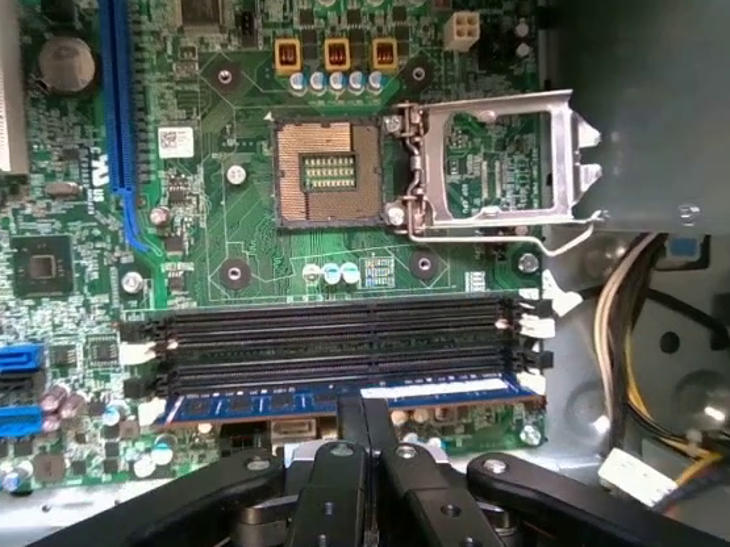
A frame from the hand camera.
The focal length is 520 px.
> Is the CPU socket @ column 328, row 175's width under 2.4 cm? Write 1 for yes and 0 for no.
0
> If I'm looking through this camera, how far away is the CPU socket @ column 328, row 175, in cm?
From the lens, the CPU socket @ column 328, row 175 is about 20.1 cm away.
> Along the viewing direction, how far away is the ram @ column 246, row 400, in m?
Along the camera's viewing axis, the ram @ column 246, row 400 is 0.191 m out.
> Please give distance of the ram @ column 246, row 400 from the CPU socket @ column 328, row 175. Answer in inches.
Straight-line distance, the ram @ column 246, row 400 to the CPU socket @ column 328, row 175: 3.5 in.
